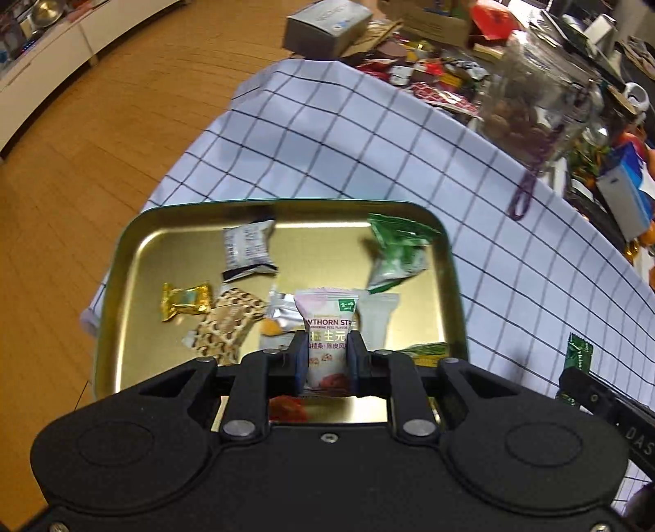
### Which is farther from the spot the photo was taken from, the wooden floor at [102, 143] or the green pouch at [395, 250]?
the wooden floor

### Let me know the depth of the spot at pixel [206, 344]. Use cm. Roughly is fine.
23 cm

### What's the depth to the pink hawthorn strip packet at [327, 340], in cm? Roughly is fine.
15 cm

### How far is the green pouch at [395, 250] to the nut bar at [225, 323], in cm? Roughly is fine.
15 cm

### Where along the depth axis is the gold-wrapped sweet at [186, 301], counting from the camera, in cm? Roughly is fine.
24 cm

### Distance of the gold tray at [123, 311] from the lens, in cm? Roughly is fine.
24 cm

